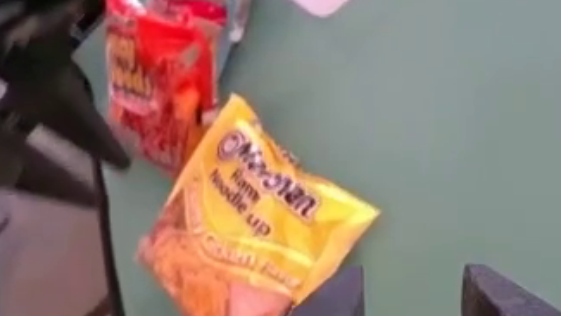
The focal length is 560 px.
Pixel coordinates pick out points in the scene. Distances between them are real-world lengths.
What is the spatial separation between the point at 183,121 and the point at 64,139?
10.9 cm

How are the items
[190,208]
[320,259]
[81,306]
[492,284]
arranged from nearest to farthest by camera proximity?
[492,284], [320,259], [190,208], [81,306]

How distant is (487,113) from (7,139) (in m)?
0.23

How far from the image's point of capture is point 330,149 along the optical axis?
1.143ft

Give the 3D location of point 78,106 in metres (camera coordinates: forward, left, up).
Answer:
(0.303, 0.099, 0.025)

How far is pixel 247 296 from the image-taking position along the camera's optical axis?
0.938ft

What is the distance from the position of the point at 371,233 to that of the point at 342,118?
0.09 m

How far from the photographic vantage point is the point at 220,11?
456mm

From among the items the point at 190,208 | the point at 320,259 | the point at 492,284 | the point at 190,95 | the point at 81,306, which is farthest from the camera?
the point at 81,306

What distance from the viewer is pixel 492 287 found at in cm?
8.7

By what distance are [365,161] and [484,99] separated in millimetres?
77

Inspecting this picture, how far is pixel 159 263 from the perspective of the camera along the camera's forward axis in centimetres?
33.5

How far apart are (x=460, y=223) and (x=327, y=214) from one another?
0.218 feet

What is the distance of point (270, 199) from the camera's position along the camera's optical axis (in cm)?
30.2

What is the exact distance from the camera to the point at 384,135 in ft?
1.06

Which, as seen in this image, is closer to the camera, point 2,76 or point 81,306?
point 2,76

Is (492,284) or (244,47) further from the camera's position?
(244,47)

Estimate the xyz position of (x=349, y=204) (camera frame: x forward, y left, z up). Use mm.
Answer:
(282, -35, -24)

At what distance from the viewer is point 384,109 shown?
0.33 meters

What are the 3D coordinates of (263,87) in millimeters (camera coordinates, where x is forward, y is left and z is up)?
(422, 11, 51)

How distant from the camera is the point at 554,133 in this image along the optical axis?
25.4cm

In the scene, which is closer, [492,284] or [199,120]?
[492,284]
